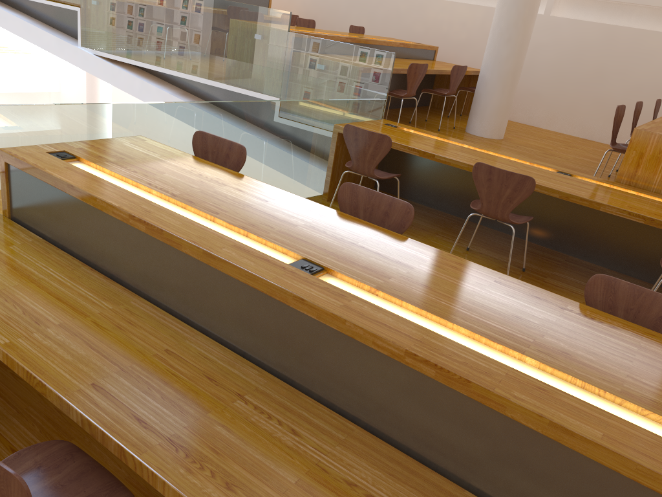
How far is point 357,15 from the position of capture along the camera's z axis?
8905 millimetres

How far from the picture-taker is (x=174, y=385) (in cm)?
173

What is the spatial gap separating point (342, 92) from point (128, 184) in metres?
3.02

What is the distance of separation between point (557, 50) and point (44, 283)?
23.3 feet

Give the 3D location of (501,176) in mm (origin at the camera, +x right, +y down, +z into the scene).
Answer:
(1013, -423, 3395)

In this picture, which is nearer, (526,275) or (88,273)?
(88,273)

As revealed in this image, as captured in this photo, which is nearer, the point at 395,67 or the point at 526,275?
the point at 526,275

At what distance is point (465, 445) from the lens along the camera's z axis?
1.51 m

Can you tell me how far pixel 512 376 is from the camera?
149cm

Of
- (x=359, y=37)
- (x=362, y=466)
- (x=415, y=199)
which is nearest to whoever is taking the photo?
(x=362, y=466)

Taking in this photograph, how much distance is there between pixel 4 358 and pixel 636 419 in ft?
5.89

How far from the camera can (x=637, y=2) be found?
677 cm

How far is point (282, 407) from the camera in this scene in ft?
5.61

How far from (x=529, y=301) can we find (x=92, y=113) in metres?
2.30

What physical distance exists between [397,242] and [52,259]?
1.40 meters

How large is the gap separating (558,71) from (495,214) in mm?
4851

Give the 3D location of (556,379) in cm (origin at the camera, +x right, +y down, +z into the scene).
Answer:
(61, 35, 155)

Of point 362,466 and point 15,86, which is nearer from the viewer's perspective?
point 362,466

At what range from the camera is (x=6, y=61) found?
41.7 feet

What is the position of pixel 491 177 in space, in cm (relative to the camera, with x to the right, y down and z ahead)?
(96, -42, 344)

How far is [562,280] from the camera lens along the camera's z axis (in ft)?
12.4

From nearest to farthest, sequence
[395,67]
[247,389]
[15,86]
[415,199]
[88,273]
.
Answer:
1. [247,389]
2. [88,273]
3. [415,199]
4. [395,67]
5. [15,86]

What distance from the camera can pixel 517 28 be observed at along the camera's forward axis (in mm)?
5848
